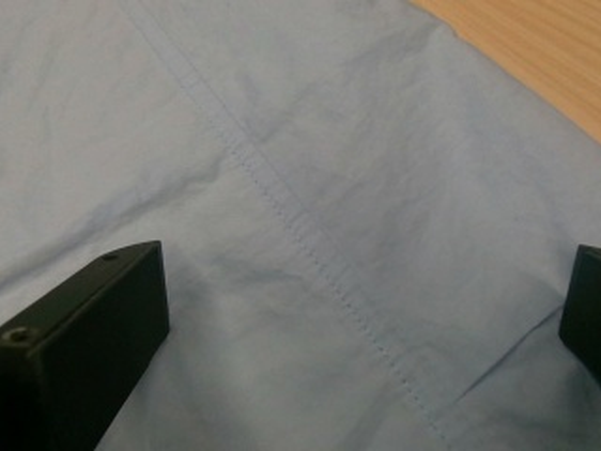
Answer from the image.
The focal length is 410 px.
depth from camera for the point at column 500, row 419
Use m.
Answer:
0.07
camera to the point at column 113, row 258 distance pls
Use m.
Answer:
0.07
How far off is the point at column 308, row 348 from whoever took this picture, in m?
Answer:
0.08
